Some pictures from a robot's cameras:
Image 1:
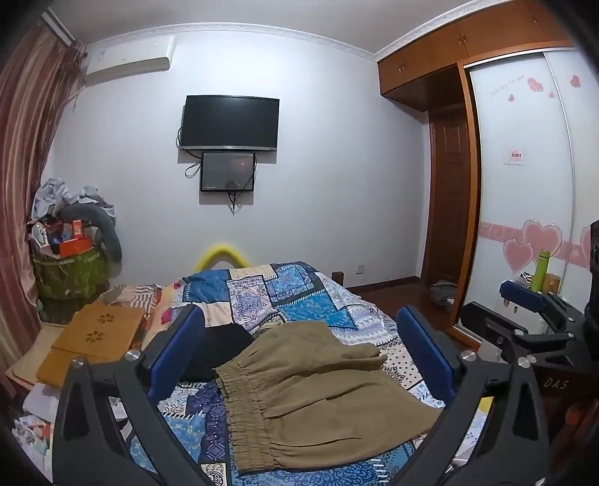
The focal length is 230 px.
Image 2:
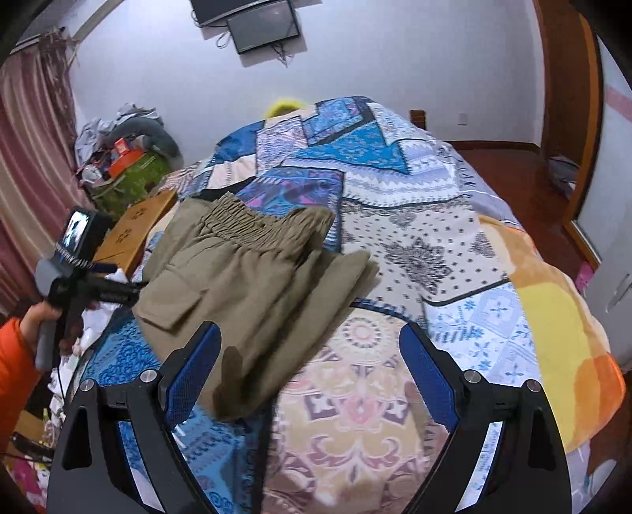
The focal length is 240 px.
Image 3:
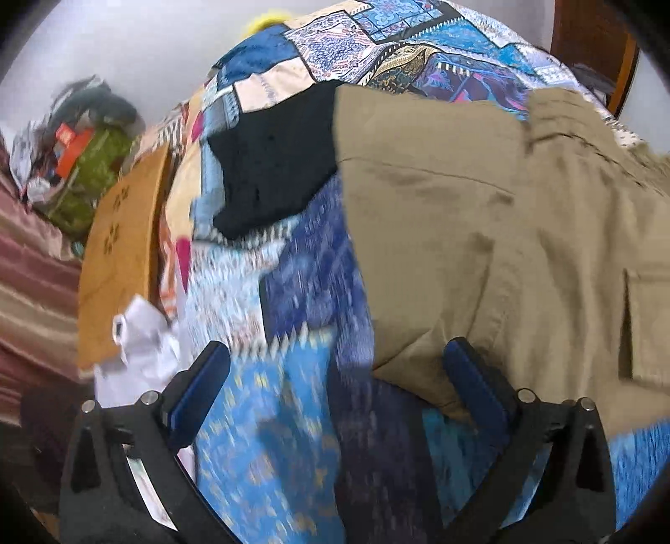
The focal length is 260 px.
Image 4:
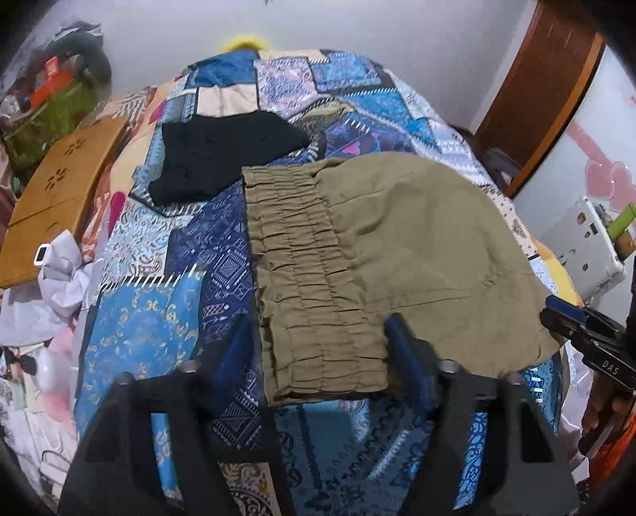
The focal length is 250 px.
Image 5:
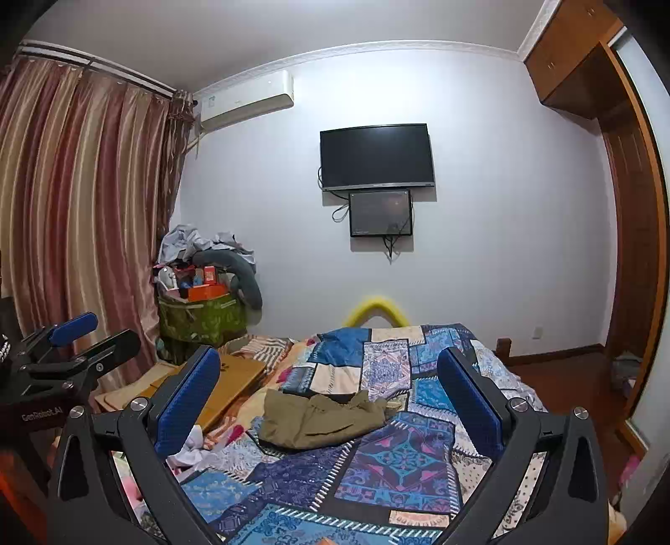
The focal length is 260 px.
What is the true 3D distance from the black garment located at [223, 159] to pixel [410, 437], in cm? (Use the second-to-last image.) ~43 cm
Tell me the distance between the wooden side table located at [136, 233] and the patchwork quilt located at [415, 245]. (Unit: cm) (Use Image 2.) ~85 cm
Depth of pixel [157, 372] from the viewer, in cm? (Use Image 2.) ~7 cm
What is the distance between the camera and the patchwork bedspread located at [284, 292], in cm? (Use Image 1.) ~97 cm
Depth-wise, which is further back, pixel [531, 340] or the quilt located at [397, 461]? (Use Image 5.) Pixel [531, 340]
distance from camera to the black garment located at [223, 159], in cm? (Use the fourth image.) ~36 cm
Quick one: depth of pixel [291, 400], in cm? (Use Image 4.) ~10 cm
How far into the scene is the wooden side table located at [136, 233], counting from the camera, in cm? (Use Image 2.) ~70 cm
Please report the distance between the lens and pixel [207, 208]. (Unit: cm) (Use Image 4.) ~29 cm
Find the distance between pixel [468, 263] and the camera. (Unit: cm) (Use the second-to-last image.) ~14 cm
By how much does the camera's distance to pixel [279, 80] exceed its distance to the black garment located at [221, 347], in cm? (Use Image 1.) ~99 cm
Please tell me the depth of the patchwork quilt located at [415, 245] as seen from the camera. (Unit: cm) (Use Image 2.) ~34 cm
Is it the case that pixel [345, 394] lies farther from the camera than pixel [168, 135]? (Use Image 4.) No
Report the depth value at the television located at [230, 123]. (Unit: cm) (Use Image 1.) ~150 cm
